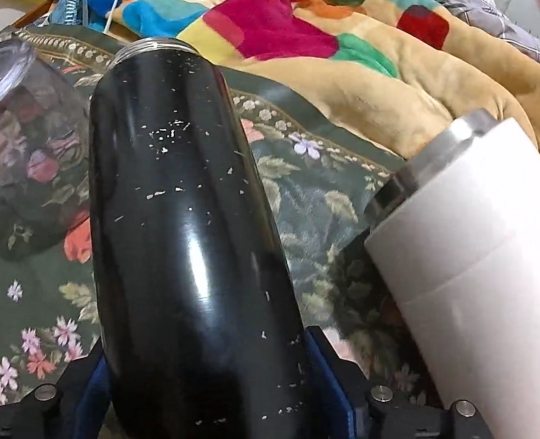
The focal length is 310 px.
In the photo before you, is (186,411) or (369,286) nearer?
(186,411)

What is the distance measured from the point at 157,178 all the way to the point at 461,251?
8.7cm

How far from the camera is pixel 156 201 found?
0.079 metres

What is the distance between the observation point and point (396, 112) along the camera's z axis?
303 mm

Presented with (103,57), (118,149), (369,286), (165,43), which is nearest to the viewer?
(118,149)

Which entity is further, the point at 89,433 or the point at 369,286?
the point at 369,286

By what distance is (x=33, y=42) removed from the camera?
352mm

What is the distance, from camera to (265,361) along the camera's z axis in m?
0.070

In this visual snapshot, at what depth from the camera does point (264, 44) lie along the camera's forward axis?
0.325m

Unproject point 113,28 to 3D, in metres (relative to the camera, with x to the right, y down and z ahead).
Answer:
(-0.206, -0.287, 0.348)

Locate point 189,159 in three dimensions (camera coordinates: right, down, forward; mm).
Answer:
(-22, -17, 86)

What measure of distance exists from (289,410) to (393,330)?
7.7 centimetres

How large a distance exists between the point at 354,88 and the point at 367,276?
0.231 metres

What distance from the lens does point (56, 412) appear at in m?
0.054

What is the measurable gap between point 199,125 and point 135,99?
0.081 ft

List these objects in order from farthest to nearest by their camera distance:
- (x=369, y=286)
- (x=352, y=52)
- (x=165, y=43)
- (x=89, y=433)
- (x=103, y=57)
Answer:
1. (x=352, y=52)
2. (x=103, y=57)
3. (x=369, y=286)
4. (x=165, y=43)
5. (x=89, y=433)

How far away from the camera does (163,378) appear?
0.063 meters

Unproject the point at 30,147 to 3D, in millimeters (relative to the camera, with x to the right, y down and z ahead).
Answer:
(-89, -31, 91)

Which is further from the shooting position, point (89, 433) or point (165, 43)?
point (165, 43)

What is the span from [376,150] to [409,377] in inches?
8.34

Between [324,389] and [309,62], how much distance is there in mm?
310

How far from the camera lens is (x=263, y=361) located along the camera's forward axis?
0.230ft

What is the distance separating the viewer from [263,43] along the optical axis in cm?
32.5
